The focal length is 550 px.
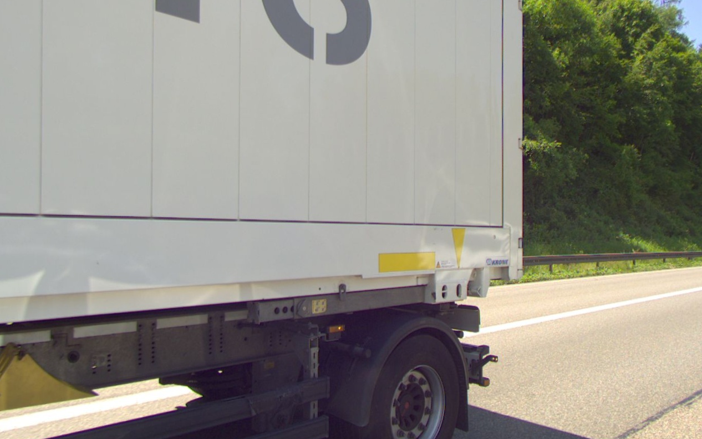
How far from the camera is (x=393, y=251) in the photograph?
3.11 meters

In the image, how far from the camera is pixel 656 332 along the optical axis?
28.5 feet

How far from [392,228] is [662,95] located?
180 feet

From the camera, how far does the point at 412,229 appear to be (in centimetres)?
325

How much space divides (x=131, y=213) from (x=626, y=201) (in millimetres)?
46317

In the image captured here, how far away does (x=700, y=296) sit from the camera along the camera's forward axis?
1388cm

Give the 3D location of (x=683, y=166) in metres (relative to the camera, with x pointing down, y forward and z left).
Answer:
(-5.35, 60.75, -34.95)

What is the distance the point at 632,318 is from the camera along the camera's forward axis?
10117mm

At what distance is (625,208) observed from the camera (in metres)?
43.6

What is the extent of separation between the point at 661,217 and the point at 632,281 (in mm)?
30936

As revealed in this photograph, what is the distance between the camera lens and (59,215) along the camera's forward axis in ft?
6.10

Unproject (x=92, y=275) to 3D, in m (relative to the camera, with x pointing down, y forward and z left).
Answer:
(0.20, 1.95, 0.95)

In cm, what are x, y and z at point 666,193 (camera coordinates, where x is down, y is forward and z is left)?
(-234, 5381, -2943)

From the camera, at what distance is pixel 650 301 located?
12.5 m

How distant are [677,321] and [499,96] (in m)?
7.91

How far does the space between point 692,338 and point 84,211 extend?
870 cm

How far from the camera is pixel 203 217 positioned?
2270 mm

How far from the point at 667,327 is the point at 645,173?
44.7m
